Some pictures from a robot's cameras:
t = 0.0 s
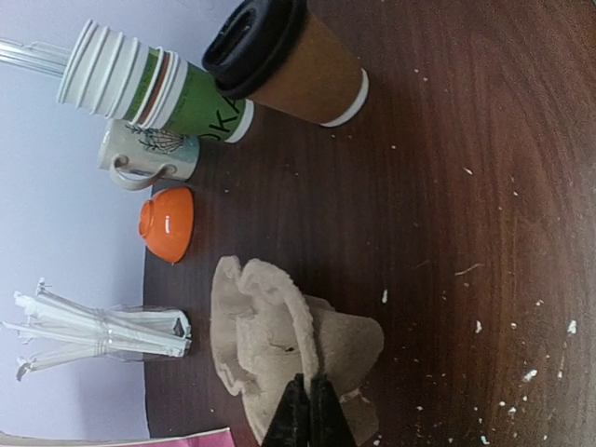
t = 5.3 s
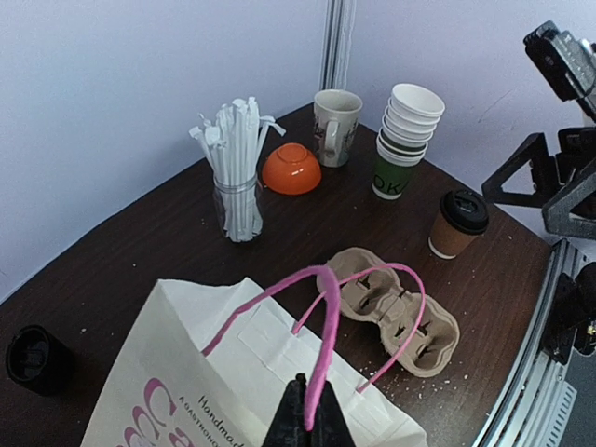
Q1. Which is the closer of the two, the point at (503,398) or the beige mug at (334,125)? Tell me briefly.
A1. The point at (503,398), it seems.

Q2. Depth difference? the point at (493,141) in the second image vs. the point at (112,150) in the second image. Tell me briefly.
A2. Just about 12.0 cm.

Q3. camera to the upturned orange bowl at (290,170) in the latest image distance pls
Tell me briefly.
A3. Maybe 56.0 cm.

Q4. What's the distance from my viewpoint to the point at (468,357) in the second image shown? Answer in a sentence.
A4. Its depth is about 40.2 cm.

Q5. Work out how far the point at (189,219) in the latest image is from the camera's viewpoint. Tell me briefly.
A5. Approximately 53.0 cm.

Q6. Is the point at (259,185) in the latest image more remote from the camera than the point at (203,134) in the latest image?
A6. Yes.

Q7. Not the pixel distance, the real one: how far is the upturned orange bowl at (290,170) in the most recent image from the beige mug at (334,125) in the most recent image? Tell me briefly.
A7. Looks like 11.3 cm.

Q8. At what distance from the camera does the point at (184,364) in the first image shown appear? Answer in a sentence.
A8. I'd say 38.9 cm.

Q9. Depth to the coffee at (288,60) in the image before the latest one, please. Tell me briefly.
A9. Somewhere near 16.6 cm.

